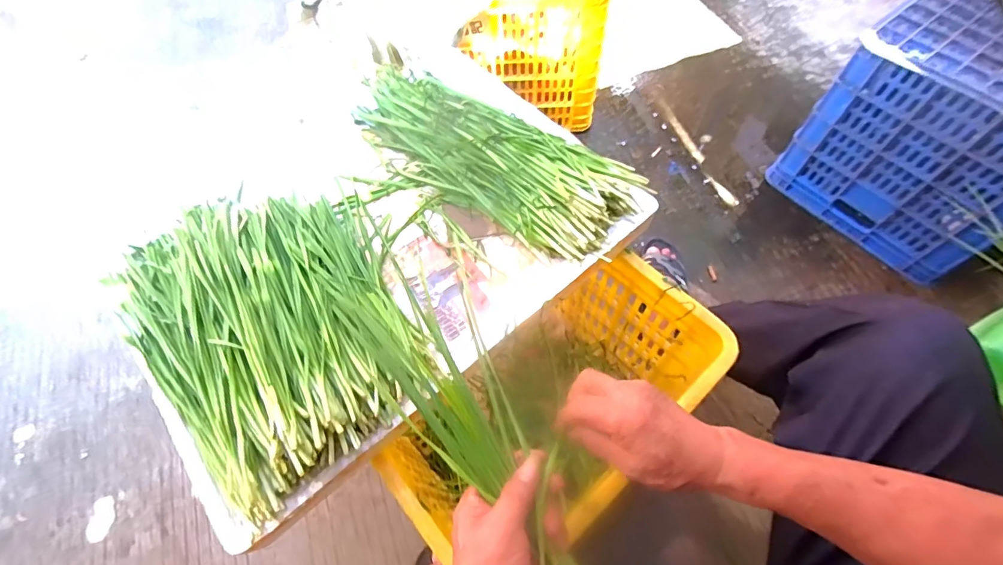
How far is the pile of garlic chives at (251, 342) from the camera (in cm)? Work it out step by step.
Opposite edges: (193, 206), (346, 454)
Actual size ≈ 31.6 cm
Apparent size = √((346 − 193)² + (454 − 206)²) = 291 px
Focal length ≈ 450 px
Depth = focal length × actual size / apparent size = 450 × 31.6 / 291 = 48.9 cm
